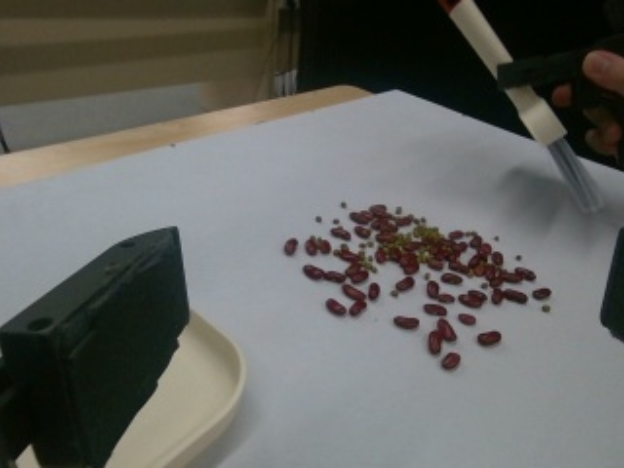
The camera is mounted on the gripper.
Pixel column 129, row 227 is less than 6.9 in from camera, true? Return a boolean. false
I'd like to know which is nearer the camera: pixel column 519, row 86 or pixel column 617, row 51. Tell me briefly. Pixel column 617, row 51, it seems.
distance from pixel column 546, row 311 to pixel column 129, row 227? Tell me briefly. My estimate is 12.0 in.
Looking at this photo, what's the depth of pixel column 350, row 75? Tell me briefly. That's 55.1 in.
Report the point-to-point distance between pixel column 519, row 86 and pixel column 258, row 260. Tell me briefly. Around 11.0 in.
